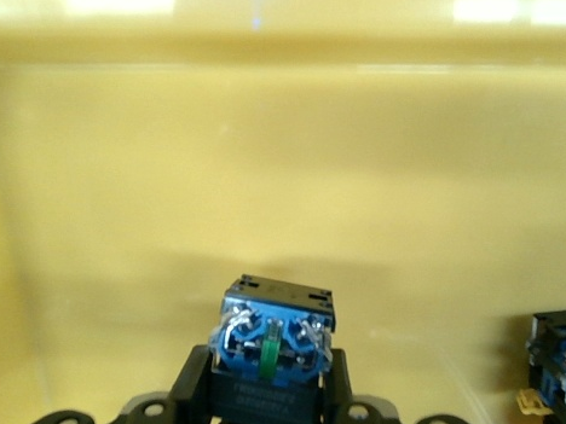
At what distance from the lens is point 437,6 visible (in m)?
0.137

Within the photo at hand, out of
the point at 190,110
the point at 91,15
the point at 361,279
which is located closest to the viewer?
the point at 91,15

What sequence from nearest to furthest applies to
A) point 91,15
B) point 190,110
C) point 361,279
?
point 91,15
point 190,110
point 361,279

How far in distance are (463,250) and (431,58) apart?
0.078m

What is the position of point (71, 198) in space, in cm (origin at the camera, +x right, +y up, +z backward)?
(-7.8, 0.5, -17.5)

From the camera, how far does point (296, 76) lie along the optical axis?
0.535 feet

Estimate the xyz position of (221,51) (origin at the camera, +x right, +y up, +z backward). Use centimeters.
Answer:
(-2.0, 5.2, -15.2)

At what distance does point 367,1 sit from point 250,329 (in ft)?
0.337

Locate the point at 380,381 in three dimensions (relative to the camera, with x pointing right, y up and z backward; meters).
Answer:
(0.043, -0.075, -0.207)

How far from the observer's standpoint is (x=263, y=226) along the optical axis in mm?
181

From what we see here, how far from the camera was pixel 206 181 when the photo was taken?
17.5 centimetres

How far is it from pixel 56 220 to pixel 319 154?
0.102 m

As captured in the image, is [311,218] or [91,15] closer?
[91,15]

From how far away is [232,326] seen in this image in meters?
0.141

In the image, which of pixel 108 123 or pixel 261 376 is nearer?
pixel 261 376

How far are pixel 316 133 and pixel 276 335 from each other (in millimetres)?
74

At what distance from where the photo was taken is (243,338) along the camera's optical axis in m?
0.140

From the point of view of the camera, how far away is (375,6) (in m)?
0.136

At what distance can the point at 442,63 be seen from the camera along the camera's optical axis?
16.0cm

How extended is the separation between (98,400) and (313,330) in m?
0.121

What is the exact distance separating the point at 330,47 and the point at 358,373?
13.7cm

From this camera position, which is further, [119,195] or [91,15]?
[119,195]

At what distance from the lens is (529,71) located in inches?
6.43
